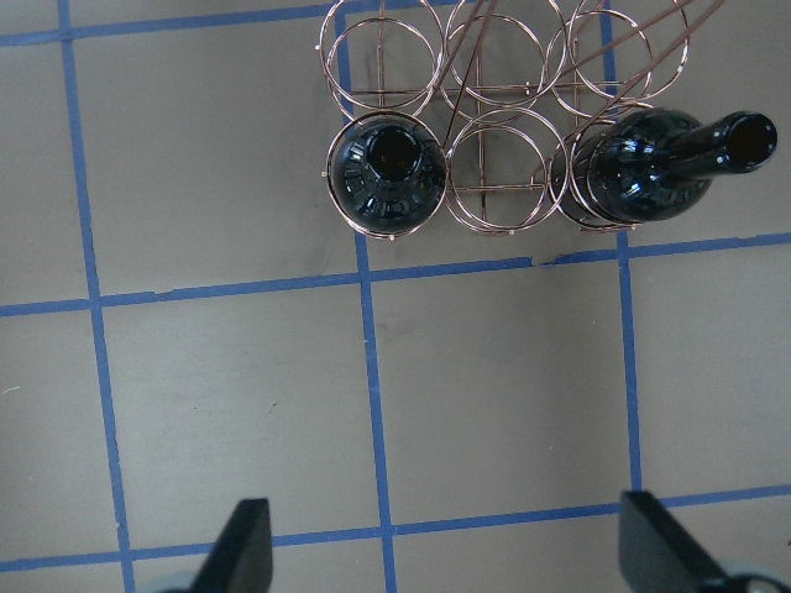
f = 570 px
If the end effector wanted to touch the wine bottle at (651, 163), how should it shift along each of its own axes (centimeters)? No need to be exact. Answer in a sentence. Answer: In the end effector's own frame, reaching the wine bottle at (651, 163) takes a move of 14 cm right, 12 cm up and 19 cm forward.
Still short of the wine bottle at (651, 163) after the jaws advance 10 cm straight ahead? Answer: Yes.
